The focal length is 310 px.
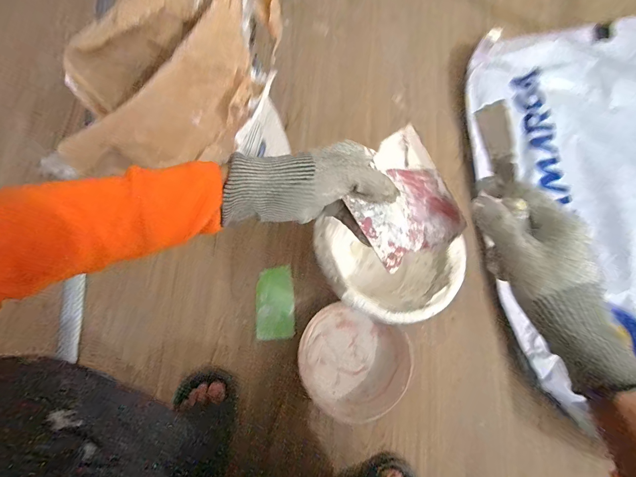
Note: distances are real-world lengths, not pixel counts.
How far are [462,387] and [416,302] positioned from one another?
0.245 metres

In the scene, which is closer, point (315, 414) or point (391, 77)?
point (315, 414)

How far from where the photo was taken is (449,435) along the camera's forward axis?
2.033 feet

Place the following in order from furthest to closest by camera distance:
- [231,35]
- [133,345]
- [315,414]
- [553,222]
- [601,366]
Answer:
[133,345]
[315,414]
[231,35]
[553,222]
[601,366]

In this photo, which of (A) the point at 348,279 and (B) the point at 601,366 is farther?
(A) the point at 348,279

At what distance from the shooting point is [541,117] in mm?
785

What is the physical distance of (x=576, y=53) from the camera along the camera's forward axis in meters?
0.850

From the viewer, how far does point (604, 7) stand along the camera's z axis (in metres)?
0.914

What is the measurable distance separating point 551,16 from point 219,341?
128.0 centimetres

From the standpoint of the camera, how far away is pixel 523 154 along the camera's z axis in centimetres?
75.2

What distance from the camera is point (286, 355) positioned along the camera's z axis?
0.656 meters

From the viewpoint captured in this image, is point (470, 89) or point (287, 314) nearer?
point (287, 314)

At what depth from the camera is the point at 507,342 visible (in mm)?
645

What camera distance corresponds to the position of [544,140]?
77.4cm

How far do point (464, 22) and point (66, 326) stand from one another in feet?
4.151

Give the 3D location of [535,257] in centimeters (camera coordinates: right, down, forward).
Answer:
(17.6, 1.6, 25.3)

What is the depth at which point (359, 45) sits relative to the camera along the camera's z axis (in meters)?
0.884

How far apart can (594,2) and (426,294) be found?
1072 millimetres

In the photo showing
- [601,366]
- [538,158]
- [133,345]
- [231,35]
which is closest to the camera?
[601,366]

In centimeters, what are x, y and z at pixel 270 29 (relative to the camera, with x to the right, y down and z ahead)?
(-6.7, -29.5, 44.3)

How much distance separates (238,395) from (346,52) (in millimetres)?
905

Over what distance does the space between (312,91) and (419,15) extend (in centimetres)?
40.8

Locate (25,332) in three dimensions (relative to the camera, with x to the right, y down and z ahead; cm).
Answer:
(-56.8, 18.3, 61.0)
